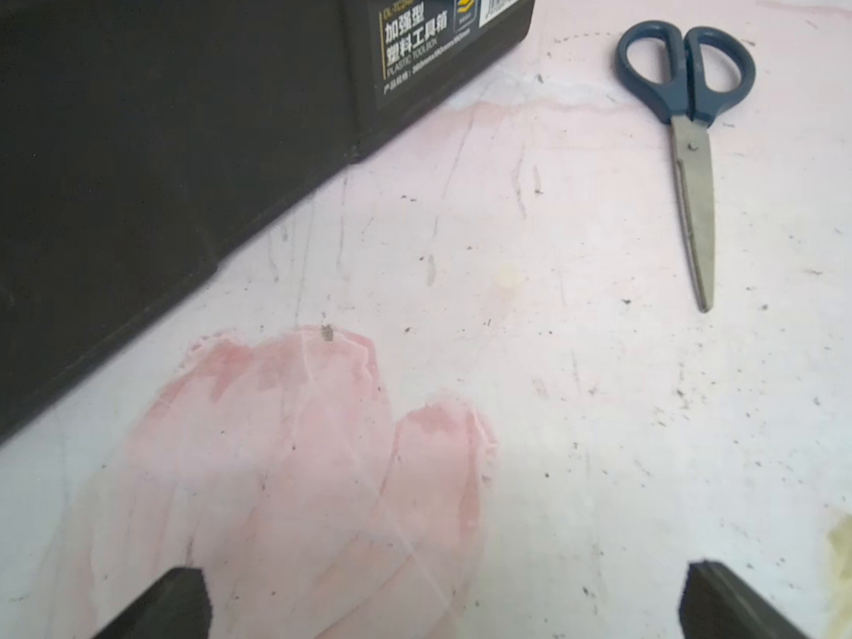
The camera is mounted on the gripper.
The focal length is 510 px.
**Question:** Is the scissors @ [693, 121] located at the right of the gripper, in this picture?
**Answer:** Yes.

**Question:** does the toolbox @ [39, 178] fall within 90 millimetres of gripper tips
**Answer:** No.

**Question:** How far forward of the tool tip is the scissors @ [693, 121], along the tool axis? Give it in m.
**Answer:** 0.186 metres.

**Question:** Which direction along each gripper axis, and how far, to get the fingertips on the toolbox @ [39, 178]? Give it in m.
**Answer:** Left: 0.090 metres, up: 0.060 metres, forward: 0.052 metres.

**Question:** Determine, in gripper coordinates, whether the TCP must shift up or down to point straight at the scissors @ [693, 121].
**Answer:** Up.

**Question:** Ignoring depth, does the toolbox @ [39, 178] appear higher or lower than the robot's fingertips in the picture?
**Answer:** Higher.

